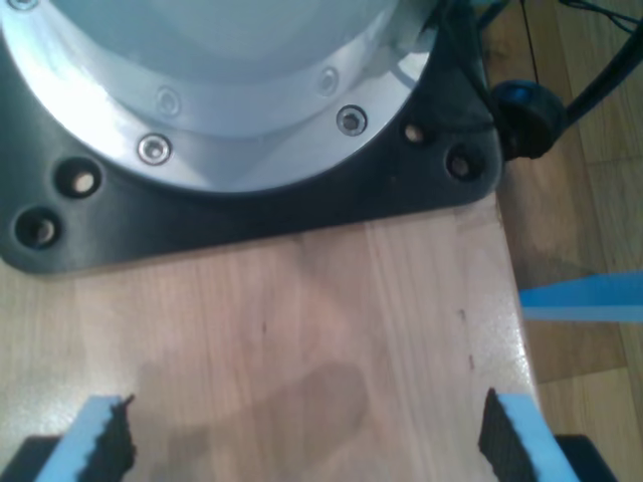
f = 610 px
the spot at <520, 139> minus the black arm base plate located at <252, 211> depth: 27 mm
the spot at <41, 184> range from camera: 169 mm
camera depth of the spot at <201, 262>: 178 mm
the spot at <265, 445> camera distance: 175 mm
depth at the spot at <380, 233>: 185 mm
lens-to-spot at <290, 41> distance: 91 mm
viewer distance to the spot at <402, 210>: 183 mm
